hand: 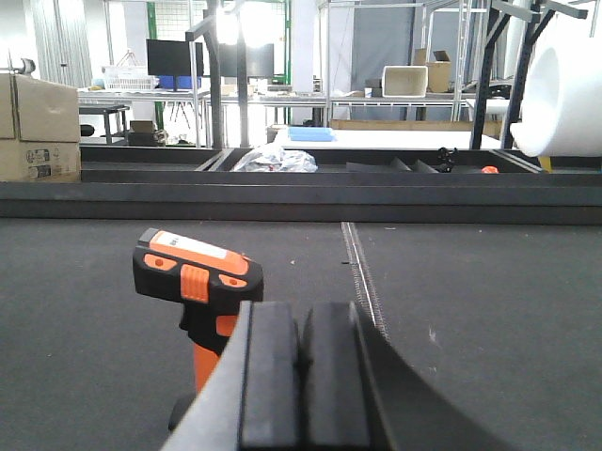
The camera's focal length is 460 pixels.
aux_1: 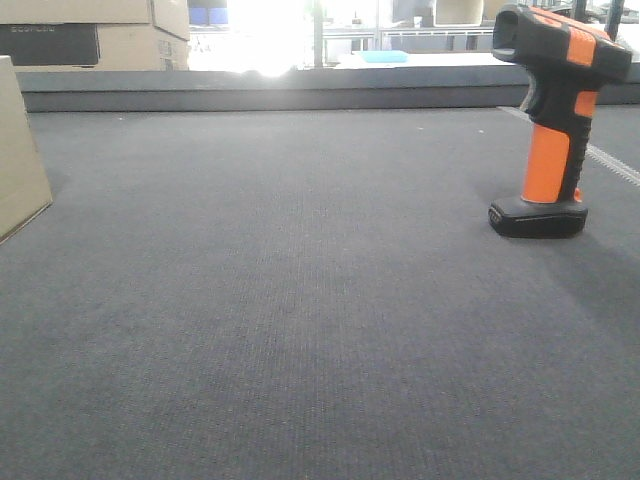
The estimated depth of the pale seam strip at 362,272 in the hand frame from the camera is 0.744 m.
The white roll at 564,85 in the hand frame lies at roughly 1.358 m from the camera.
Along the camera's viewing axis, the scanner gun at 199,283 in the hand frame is 0.355 m out.
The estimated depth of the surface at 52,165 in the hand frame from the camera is 1.109 m.
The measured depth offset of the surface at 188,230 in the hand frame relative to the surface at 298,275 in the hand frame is 0.197 m.
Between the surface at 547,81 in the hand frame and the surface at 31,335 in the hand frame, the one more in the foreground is the surface at 31,335 in the hand frame.
